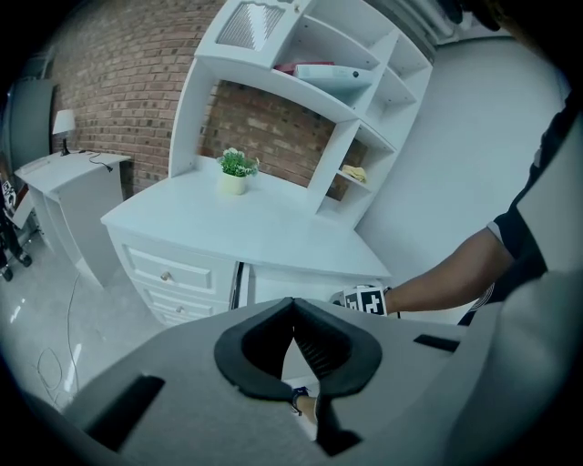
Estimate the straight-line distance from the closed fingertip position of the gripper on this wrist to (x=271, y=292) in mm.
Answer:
332

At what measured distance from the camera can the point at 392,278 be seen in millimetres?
770

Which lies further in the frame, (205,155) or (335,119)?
(205,155)

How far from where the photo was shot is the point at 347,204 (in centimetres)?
85.9

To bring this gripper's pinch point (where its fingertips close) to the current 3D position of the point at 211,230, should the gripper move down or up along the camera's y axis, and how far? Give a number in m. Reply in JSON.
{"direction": "up", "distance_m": 0.054}

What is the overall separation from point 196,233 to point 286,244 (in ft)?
0.840

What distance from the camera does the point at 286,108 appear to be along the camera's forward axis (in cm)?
62.6

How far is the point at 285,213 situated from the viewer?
1.966 ft

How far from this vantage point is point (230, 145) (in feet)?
2.268

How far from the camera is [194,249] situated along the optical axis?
0.280 metres

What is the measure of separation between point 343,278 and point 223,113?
3.365ft

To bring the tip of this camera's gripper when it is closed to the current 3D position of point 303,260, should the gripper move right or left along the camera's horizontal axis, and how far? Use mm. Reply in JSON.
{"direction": "right", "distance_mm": 28}

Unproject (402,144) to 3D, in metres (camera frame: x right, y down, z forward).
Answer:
(0.579, -0.455, 0.534)

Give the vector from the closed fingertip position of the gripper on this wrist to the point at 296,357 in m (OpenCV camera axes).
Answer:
(0.004, 0.260, 0.160)

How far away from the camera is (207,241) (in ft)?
1.002

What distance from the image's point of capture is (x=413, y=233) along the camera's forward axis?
2.289ft

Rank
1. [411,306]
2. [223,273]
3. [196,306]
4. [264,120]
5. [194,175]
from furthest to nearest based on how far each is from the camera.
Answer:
[264,120] > [194,175] > [196,306] > [223,273] > [411,306]

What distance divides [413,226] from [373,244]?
1.068 ft

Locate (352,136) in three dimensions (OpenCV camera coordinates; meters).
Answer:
(0.265, -0.413, 0.507)

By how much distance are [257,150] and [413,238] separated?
1096 mm

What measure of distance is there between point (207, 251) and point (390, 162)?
885 millimetres

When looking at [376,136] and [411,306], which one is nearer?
[411,306]

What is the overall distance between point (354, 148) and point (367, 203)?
0.407 m

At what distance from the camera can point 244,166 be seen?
545 mm

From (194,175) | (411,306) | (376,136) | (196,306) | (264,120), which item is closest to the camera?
(411,306)

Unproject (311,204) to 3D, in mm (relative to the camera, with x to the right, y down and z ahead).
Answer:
(108, -142, 720)

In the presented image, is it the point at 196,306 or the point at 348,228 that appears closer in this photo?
the point at 196,306
